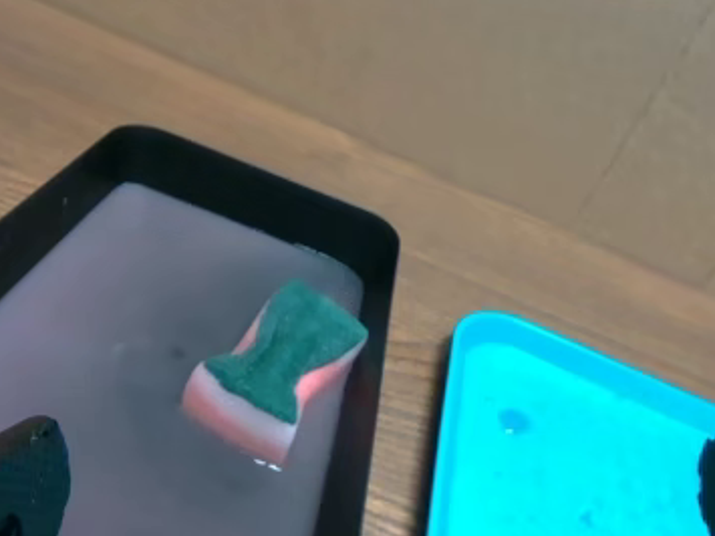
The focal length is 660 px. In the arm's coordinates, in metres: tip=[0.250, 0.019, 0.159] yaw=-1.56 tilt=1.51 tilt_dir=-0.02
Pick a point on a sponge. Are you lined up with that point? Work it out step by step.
Sponge: at (252, 385)
Where the gripper would land, going straight down: below the picture
Error right in the picture ≈ -0.004 m
Error up in the picture ≈ 0.146 m
Picture right, in the arm's axes = (cos(yaw), sin(yaw)) = (cos(-1.56), sin(-1.56)) = (0.011, -1.000)
Picture up, in the arm's axes = (-sin(yaw), cos(yaw)) = (1.000, 0.011)
Move = error right × picture right + error up × picture up = -0.004 × (0.011, -1.000) + 0.146 × (1.000, 0.011) = (0.146, 0.006) m
Target = tip + move = (0.250, 0.019) + (0.146, 0.006) = (0.396, 0.025) m
Distance to move = √(0.146² + 0.006²) = 0.146 m
Lined up (within 0.02 m)? 0.146 ≥ 0.02, so no
